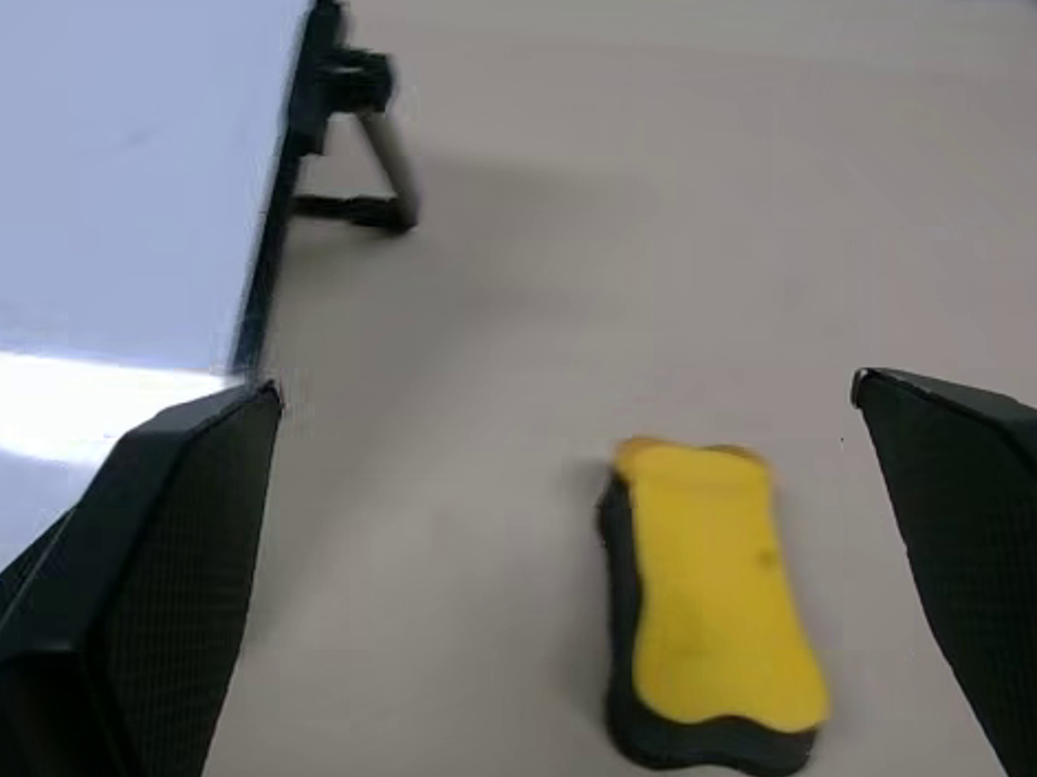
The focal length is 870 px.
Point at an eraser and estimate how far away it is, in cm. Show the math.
Pixel: (714, 608)
Endpoints: (708, 447), (719, 766)
Size in the image = sqrt((719 - 708)^2 + (766 - 447)^2) = 319 px
Physical size ≈ 7.8 cm
Depth = focal length * physical size / size in the image = 870 * 7.8 / 319 = 21.3 cm
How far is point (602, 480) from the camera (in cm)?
25.4
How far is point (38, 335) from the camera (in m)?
0.185
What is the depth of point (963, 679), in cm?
8.2
